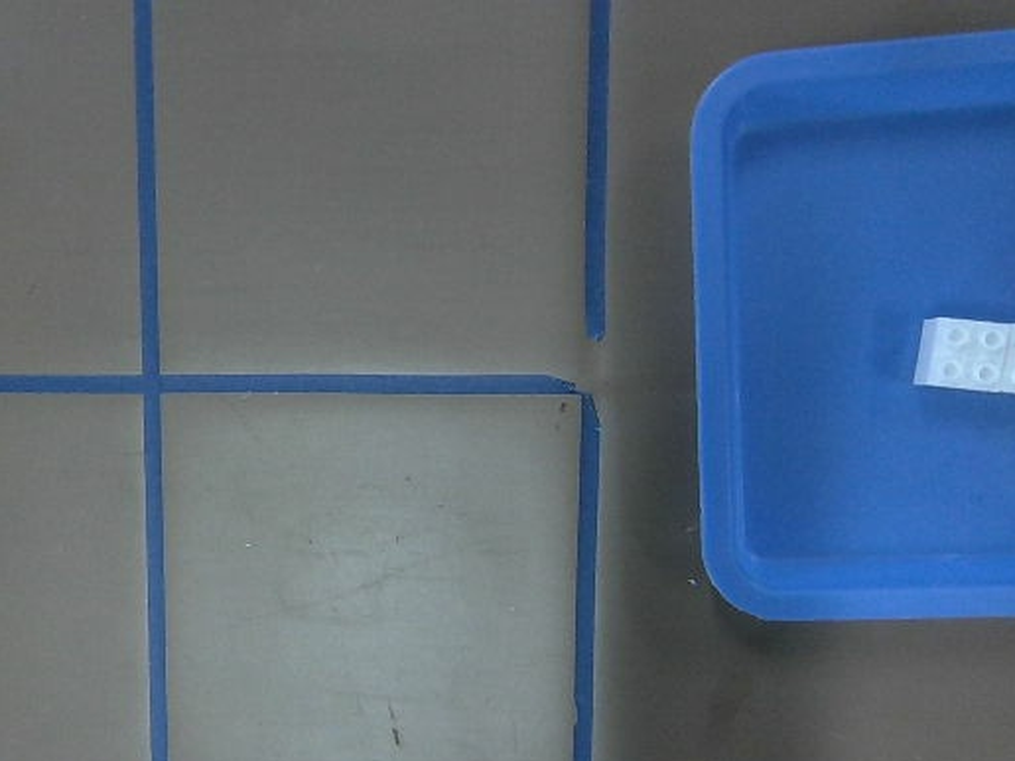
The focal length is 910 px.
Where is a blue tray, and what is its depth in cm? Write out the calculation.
Pixel: (879, 182)
Edges: (879, 44), (879, 616)
Size in pixels = 616 - 44 = 572 px
True size ≈ 26.2 cm
Depth = focal length × true size / size in pixels = 910 × 26.2 / 572 = 41.7 cm
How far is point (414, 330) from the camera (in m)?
0.485
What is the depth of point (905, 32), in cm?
43.7
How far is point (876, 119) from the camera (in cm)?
44.1
